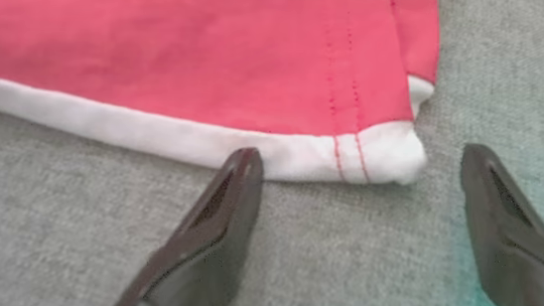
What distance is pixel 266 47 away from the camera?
0.119 metres

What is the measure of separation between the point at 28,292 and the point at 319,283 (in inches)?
2.04

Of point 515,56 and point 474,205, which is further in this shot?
point 515,56

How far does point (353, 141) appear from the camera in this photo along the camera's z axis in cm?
10.7

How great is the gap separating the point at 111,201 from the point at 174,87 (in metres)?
0.028

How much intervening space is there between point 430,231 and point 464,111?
0.035m

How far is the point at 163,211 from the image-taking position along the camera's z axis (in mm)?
104

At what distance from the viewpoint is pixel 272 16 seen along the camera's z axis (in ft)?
0.405

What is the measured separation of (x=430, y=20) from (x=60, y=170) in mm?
93

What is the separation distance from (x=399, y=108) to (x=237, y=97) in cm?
3.6

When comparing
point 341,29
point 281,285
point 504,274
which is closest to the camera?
point 504,274

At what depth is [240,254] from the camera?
0.094 m

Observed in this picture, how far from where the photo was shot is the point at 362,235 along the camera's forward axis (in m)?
0.101

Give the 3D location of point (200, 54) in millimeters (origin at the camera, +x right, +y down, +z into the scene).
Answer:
(-16, -23, 117)

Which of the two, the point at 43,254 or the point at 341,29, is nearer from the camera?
the point at 43,254

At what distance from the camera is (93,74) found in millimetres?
115

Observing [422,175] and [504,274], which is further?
[422,175]

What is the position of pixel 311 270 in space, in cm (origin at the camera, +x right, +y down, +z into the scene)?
(0.8, 2.3, 9.8)

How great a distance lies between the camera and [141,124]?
0.365 ft

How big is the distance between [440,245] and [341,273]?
0.071 feet

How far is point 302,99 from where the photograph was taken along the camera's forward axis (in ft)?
0.370

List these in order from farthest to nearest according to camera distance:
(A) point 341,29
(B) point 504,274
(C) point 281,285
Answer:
1. (A) point 341,29
2. (C) point 281,285
3. (B) point 504,274

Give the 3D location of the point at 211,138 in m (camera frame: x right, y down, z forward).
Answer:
(-0.013, -0.003, 0.110)
